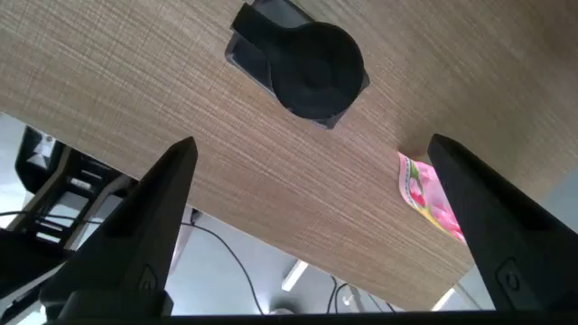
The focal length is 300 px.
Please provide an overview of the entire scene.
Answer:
A wood-grain tabletop fills much of the view, with a round black object resting on a dark rectangular item near the top and a pink packet at the right. Two black gripper fingers extend into the picture from the lower left and lower right. Beyond the edge of the table, a pale floor with dark cables and some dark equipment is visible.
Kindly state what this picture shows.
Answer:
The picture shows a view past two black gripper fingers of a wood-grain table bearing a round black object on a dark rectangular item and a pink packet.
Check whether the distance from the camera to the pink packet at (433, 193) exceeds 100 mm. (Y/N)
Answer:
Y
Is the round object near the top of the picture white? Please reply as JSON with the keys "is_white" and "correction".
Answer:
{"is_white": false, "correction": "The round object near the top of the picture is black."}
